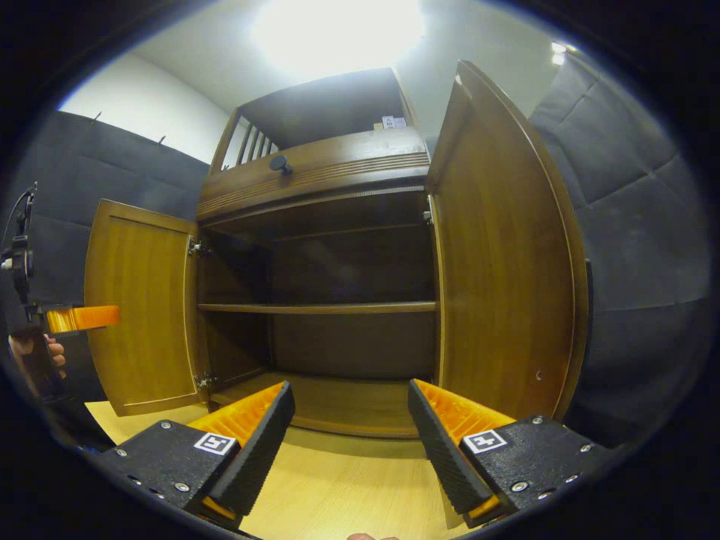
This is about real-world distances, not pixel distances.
> Distance of the point at (342,130) relative to the point at (164,295)?
They're about 87.7 cm apart.
> At what distance from the camera does the point at (347,387) appear?
Its depth is about 61.4 cm.
> which one is more distant the point at (223,385) or the point at (160,241)
That's the point at (223,385).
> Say the depth of the point at (403,351).
It's roughly 69.1 cm from the lens.
> How far off is the point at (164,295) from whoever took this picture?
38.1 cm or so.
> For this image, determine the depth of the point at (342,130).
I'd estimate 80.0 cm.
